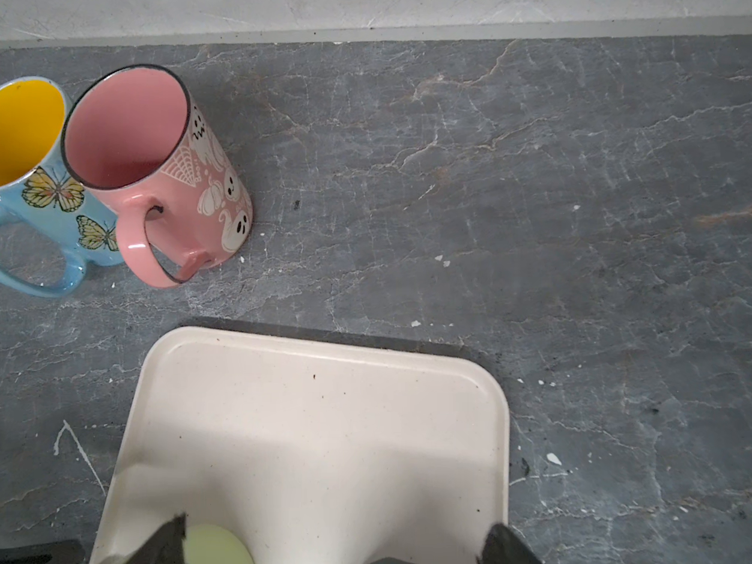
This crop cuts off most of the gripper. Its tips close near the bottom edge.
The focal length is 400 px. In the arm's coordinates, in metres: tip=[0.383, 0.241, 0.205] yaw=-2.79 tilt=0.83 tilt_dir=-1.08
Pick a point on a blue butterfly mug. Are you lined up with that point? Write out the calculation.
Blue butterfly mug: pixel (9, 166)
Where the gripper would land if lowered vertically: (381, 497)
Error right in the picture ≈ -0.265 m
Error up in the picture ≈ 0.210 m
Picture right, in the arm's axes = (cos(yaw), sin(yaw)) = (cos(-2.79), sin(-2.79)) = (-0.939, -0.344)
Picture up, in the arm's axes = (-sin(yaw), cos(yaw)) = (0.344, -0.939)
Move = error right × picture right + error up × picture up = -0.265 × (-0.939, -0.344) + 0.210 × (0.344, -0.939) = (0.321, -0.106) m
New position = tip + move = (0.383, 0.241) + (0.321, -0.106) = (0.704, 0.135) m
Distance to move = √(0.321² + (-0.106)²) = 0.338 m
Lined up (within 0.02 m)? 0.338 ≥ 0.02, so no
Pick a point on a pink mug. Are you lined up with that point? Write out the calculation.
Pink mug: pixel (133, 113)
Where the gripper would land if lowered vertically: (381, 497)
Error right in the picture ≈ -0.158 m
Error up in the picture ≈ 0.228 m
Picture right, in the arm's axes = (cos(yaw), sin(yaw)) = (cos(-2.79), sin(-2.79)) = (-0.939, -0.344)
Picture up, in the arm's axes = (-sin(yaw), cos(yaw)) = (0.344, -0.939)
Move = error right × picture right + error up × picture up = -0.158 × (-0.939, -0.344) + 0.228 × (0.344, -0.939) = (0.227, -0.160) m
New position = tip + move = (0.383, 0.241) + (0.227, -0.160) = (0.610, 0.081) m
Distance to move = √(0.227² + (-0.160)²) = 0.278 m
Lined up (within 0.02 m)? 0.278 ≥ 0.02, so no
